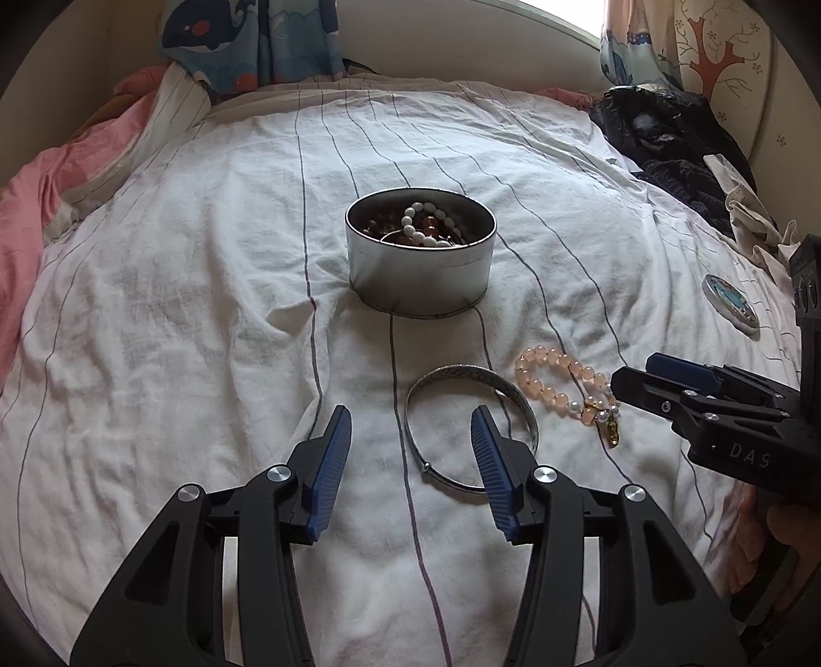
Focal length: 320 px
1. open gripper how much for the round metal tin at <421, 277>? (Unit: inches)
approximately 3.4 in
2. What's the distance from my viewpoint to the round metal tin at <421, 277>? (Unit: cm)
approximately 17.2 cm
